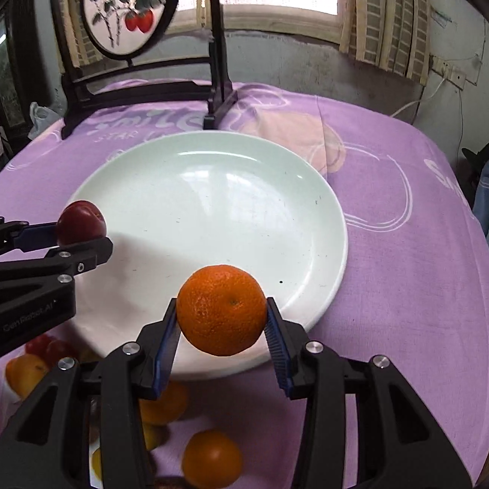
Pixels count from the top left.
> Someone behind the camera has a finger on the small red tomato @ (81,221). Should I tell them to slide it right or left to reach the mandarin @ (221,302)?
Right
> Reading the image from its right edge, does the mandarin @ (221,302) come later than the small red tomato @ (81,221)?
No
